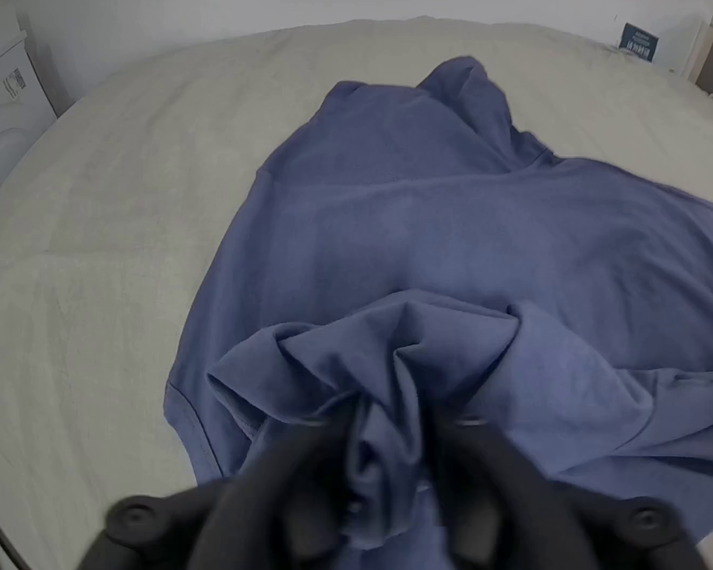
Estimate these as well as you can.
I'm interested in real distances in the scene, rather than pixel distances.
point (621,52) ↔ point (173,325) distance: 114 centimeters
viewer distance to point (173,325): 16 centimeters
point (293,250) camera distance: 17 centimeters
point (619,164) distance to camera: 21 centimeters
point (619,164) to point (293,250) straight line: 31 centimeters
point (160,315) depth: 17 centimeters
